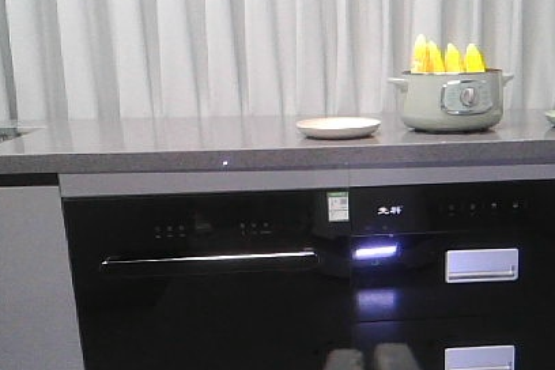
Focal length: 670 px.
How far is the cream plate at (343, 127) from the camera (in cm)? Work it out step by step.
Actual size ≈ 18.1 cm
Edge pixels: (297, 127), (378, 127)
Size in the image = 378 - 297 = 81 px
Depth = focal length × actual size / size in the image = 670 × 18.1 / 81 = 149.7 cm
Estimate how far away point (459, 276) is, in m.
1.510
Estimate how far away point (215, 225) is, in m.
1.427
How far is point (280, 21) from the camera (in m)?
1.946
